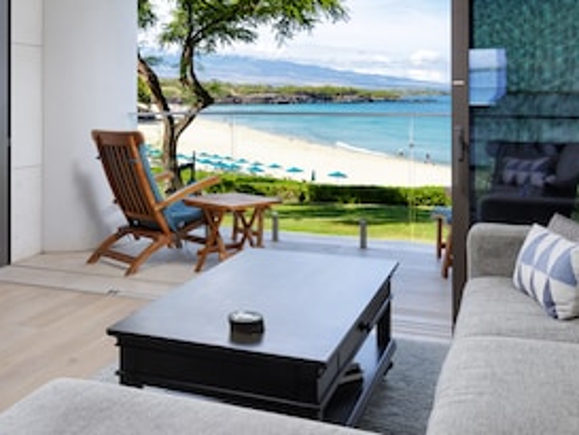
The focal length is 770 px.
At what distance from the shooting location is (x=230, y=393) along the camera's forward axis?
8.14ft

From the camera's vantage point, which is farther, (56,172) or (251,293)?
(56,172)

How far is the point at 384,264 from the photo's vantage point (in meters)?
3.64

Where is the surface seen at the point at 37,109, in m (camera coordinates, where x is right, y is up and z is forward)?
(-1.90, 0.81, 5.58)

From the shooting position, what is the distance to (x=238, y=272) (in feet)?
11.3

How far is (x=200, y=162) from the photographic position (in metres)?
8.65

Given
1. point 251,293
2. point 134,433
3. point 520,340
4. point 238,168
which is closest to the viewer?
point 134,433

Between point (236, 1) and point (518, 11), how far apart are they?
16.4ft

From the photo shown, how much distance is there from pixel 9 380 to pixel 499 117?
104 inches

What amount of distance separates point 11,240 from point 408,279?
9.10 feet

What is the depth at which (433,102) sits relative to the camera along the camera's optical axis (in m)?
9.74

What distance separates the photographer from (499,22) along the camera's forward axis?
393 cm

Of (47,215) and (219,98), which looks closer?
(47,215)

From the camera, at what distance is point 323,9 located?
30.4ft

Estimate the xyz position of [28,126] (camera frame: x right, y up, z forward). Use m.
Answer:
(-1.93, 0.67, 5.47)

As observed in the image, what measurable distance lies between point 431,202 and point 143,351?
4743 millimetres

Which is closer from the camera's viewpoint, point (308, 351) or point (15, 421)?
point (15, 421)

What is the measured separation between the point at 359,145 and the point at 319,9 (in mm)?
2166

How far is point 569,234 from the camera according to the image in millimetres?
3173

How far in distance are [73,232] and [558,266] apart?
12.9 ft

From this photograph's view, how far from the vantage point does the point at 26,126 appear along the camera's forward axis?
5.45m

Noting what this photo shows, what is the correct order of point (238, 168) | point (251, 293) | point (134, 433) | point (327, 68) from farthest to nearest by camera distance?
point (327, 68) → point (238, 168) → point (251, 293) → point (134, 433)

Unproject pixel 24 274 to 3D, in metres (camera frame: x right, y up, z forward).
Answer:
(-1.78, -0.39, 5.05)
